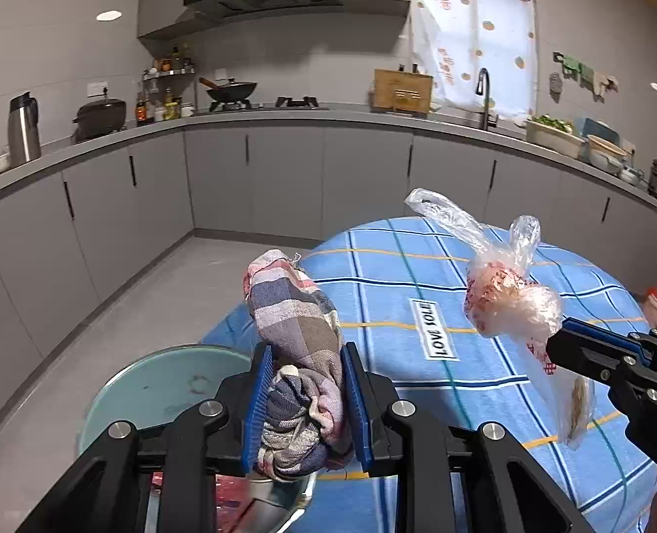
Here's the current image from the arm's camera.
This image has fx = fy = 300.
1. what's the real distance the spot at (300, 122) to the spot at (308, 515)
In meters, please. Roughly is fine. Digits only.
1.5
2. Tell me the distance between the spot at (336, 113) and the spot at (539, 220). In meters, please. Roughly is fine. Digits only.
1.2
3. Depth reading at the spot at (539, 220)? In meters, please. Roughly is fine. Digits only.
1.4
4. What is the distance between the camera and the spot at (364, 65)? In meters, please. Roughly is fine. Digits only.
1.6
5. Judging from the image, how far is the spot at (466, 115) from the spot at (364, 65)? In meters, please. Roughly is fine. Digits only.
0.7
